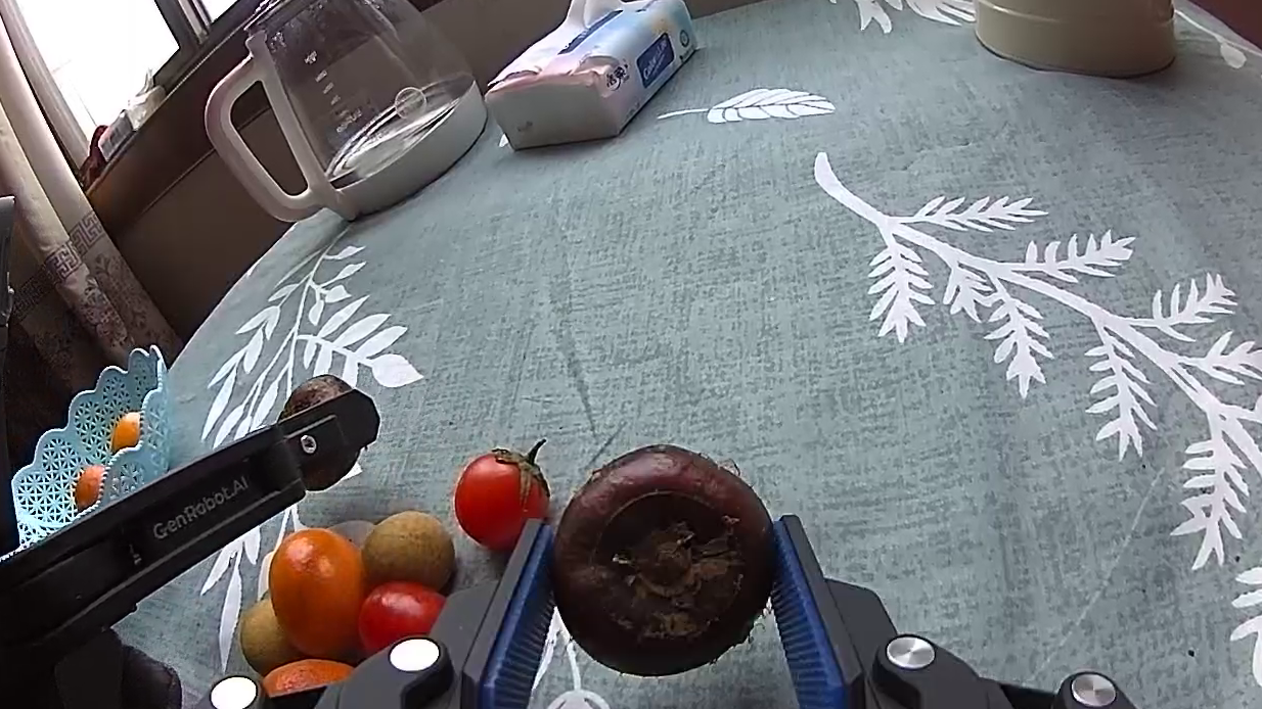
Operator: In a depth visualization where nearer surfaces are drawn brighter, which would appear brighter, the dark round fruit @ (x=665, y=550) or the kettle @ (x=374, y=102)?
Robot: the dark round fruit
Operator: If a detector's box for the dark round fruit @ (x=665, y=550) landed squarely on the kettle, is the box displaced to the left or right of where it belongs?
Robot: left
Operator: In pixel coordinates where y counts downward from the top row, which of the dark round fruit @ (x=665, y=550) or the kettle has the smaller y value?
Robot: the kettle
Operator: Is the kettle more or less of a hazard to an arm working on the right side of the view than to one on the left?
Robot: less
Operator: If the robot grabbed at the view's centre and missed the orange fruit @ (x=318, y=582), which way should the next attempt move, left or right?
Robot: left
Operator: Which of the kettle or the dark round fruit @ (x=665, y=550) would a ball rolled straight from the camera at constant speed take longer to hit, if aimed at each in turn?
Robot: the kettle
